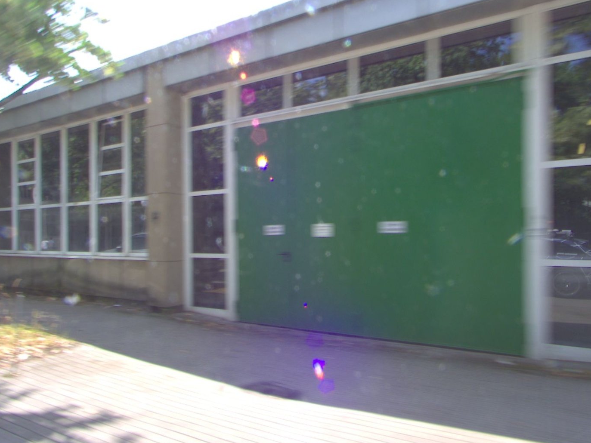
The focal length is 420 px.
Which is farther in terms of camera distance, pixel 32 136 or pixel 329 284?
pixel 32 136

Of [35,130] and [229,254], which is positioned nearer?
[229,254]

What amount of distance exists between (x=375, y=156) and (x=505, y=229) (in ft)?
6.62

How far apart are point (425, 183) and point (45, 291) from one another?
9.61 metres

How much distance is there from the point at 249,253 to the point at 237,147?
1.85m

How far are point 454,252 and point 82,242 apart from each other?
10.1m

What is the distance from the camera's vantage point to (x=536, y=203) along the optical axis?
525 centimetres

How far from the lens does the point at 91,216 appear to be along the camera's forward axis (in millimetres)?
10689

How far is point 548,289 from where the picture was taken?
517 cm

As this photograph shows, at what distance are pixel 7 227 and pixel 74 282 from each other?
4343 millimetres

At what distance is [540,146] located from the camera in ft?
17.2

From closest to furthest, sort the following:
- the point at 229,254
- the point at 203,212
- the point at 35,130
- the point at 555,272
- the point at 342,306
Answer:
the point at 555,272
the point at 342,306
the point at 229,254
the point at 203,212
the point at 35,130

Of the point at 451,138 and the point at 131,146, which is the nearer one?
the point at 451,138

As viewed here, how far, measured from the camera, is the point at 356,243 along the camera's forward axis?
21.1ft

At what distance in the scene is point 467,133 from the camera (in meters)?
5.72

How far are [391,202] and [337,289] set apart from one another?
1.53 meters

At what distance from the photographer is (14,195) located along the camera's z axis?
11.4 meters

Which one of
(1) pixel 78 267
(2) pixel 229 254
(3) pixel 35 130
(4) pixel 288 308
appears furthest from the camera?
(3) pixel 35 130

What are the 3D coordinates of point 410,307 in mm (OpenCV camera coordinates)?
(1628, 1169, 5988)

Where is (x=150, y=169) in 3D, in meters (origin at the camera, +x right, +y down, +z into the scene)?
(-2.77, -0.96, 8.04)

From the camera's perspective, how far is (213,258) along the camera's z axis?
7928 millimetres

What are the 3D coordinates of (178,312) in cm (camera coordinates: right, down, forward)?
(-224, 168, 801)

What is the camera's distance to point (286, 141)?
7109mm
